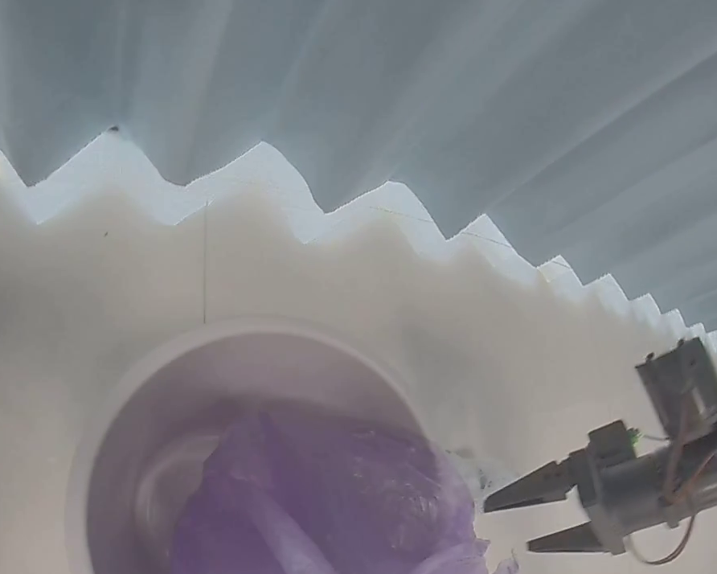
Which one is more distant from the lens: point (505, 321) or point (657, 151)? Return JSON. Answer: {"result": "point (505, 321)"}
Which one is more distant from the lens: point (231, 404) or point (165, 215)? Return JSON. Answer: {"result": "point (165, 215)"}
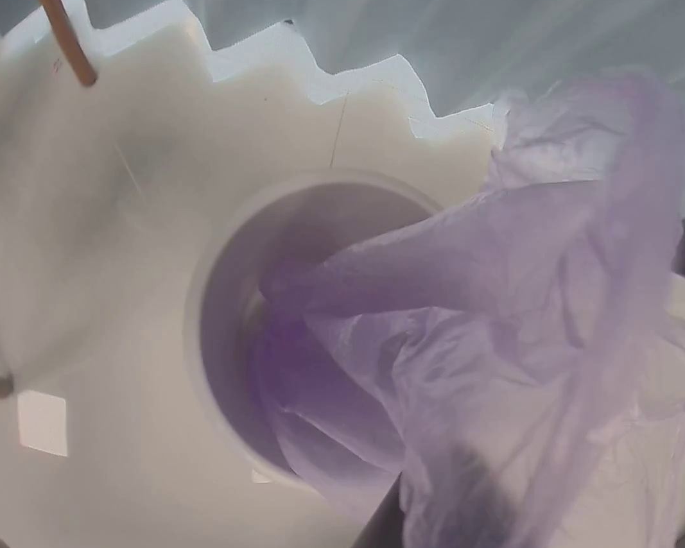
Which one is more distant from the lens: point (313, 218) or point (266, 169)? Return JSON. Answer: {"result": "point (266, 169)"}
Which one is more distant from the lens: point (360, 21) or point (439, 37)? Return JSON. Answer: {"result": "point (439, 37)"}
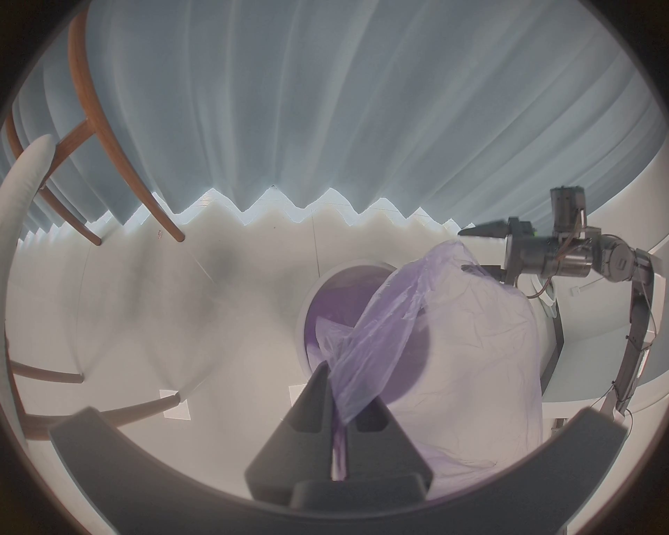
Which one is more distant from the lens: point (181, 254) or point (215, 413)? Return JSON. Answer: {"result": "point (181, 254)"}
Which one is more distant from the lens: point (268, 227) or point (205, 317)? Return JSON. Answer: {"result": "point (268, 227)"}
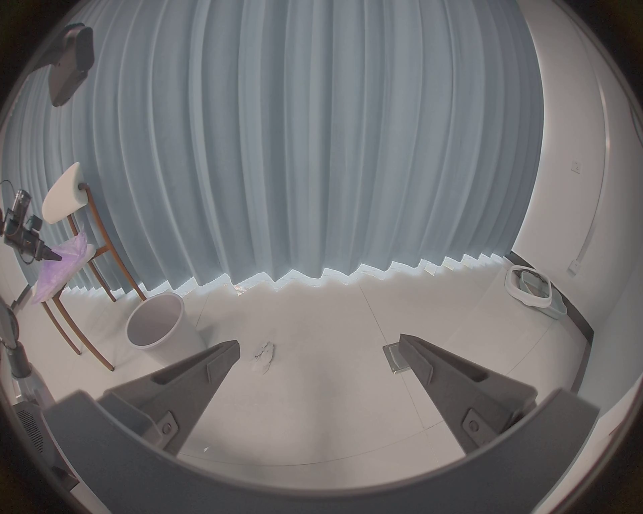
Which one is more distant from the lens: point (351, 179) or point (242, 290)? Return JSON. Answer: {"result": "point (242, 290)"}
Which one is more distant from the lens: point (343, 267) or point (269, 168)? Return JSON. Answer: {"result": "point (343, 267)"}
